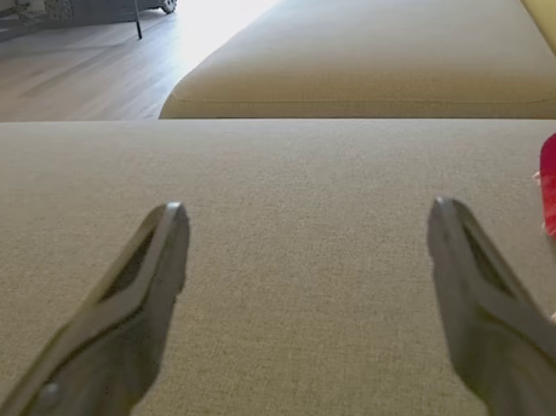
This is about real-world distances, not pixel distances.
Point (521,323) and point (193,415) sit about 22 cm from each other.
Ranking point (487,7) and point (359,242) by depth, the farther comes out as point (487,7).
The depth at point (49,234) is 41 cm.
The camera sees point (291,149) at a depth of 49 cm.
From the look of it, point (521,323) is 8 cm from the camera.
